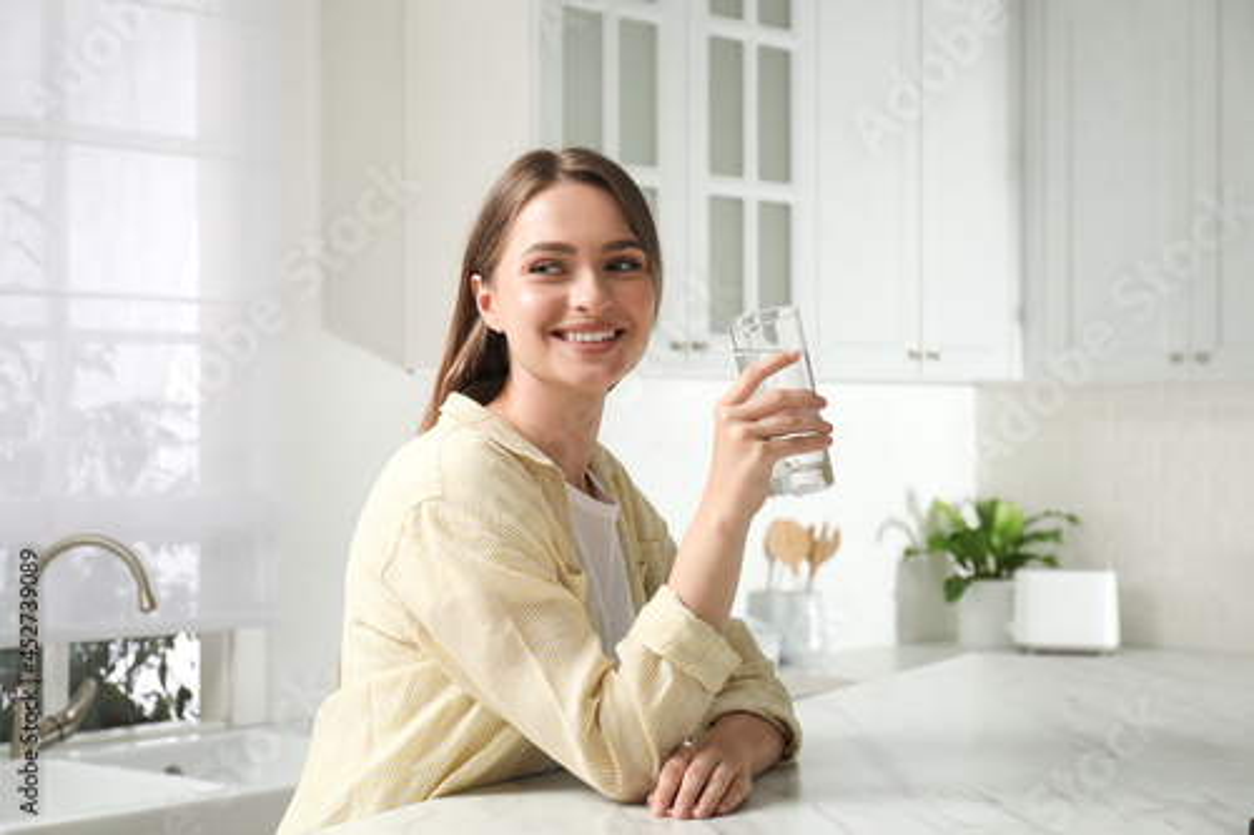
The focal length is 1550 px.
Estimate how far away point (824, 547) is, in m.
3.699
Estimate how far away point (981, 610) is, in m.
3.992
